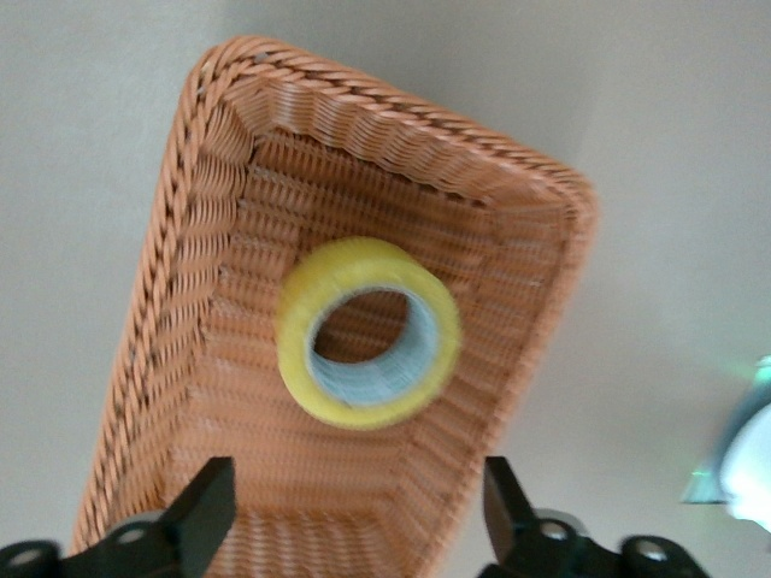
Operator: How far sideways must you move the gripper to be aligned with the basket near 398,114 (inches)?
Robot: right 0.6 inches
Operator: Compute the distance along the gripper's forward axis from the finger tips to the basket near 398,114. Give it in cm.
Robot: about 7.9 centimetres
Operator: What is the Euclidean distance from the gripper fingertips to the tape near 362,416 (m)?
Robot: about 0.126 metres
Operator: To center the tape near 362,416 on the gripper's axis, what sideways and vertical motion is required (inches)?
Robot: left 0.3 inches, then down 1.0 inches
